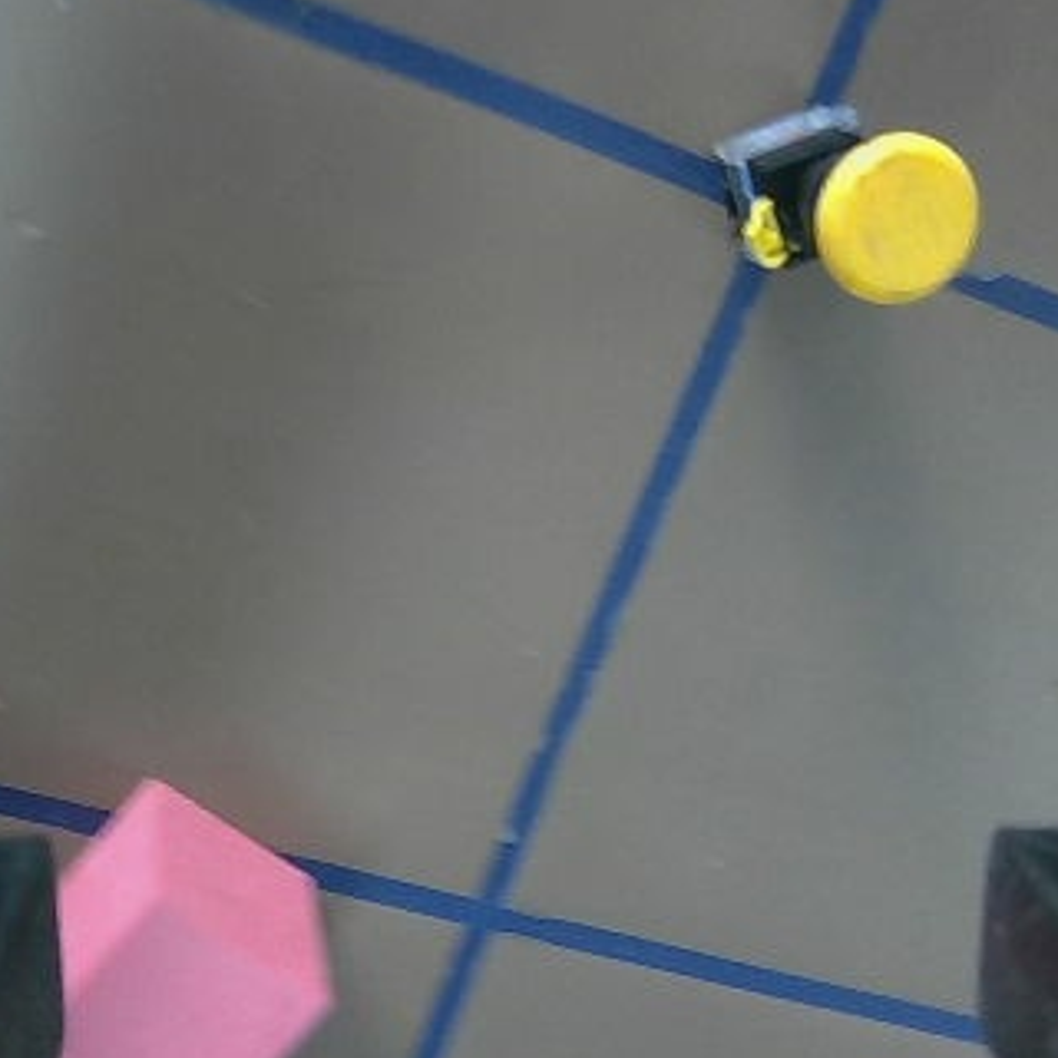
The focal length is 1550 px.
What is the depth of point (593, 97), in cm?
40.4
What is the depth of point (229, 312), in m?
0.41
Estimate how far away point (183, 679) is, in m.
0.45
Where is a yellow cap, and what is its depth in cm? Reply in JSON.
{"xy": [897, 196], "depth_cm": 34.7}
